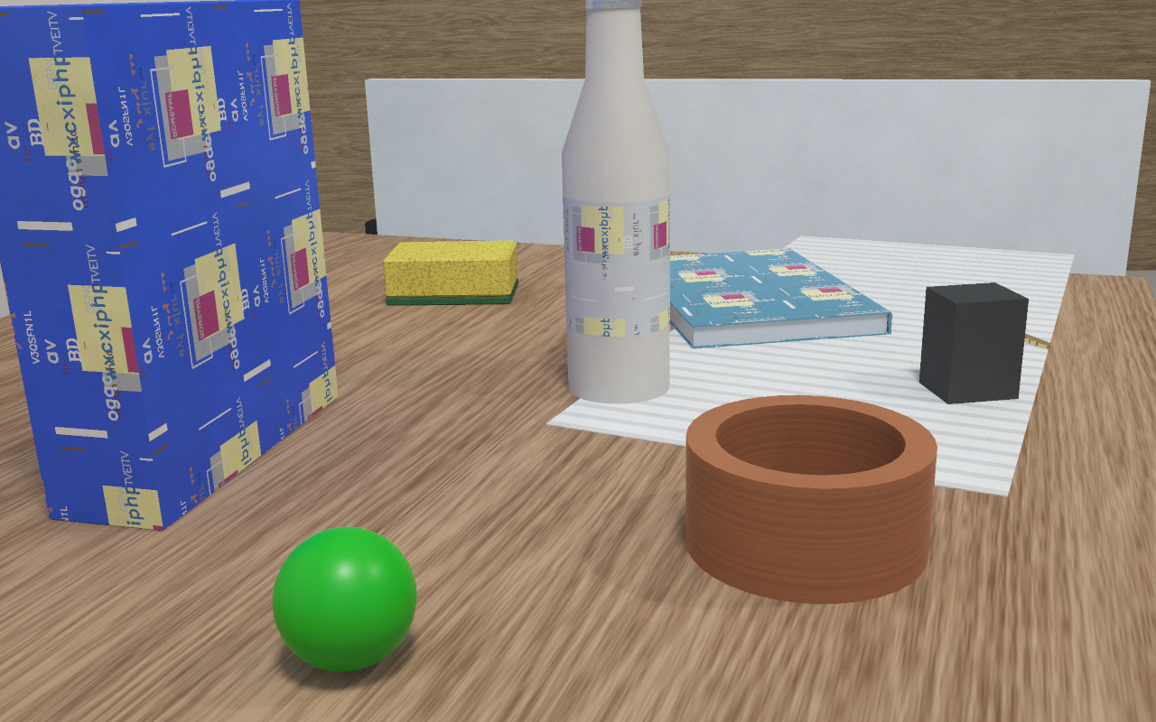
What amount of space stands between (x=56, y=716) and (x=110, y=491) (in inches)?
5.70

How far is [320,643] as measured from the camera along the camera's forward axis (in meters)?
0.368

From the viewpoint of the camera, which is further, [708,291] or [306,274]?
[708,291]

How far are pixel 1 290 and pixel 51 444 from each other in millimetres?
413

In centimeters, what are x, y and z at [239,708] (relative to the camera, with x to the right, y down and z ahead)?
(-11.2, 11.5, 37.2)

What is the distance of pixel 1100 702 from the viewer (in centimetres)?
36.3

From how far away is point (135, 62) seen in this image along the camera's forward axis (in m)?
0.460

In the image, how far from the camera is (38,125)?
17.66 inches

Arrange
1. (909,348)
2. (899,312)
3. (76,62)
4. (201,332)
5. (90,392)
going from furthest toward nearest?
1. (899,312)
2. (909,348)
3. (201,332)
4. (90,392)
5. (76,62)

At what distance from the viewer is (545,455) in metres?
0.569

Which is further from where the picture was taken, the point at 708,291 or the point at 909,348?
the point at 708,291

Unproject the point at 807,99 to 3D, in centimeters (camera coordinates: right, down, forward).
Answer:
(23.9, -27.1, 116.3)

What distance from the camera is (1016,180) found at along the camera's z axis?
43.93 inches

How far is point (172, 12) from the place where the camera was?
483 millimetres

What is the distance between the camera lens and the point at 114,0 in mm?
926

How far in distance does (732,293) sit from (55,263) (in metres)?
0.466

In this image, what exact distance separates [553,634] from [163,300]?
0.746ft

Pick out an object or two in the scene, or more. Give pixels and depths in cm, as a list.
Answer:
- box (160,247): 48.4 cm
- block (973,342): 61.2 cm
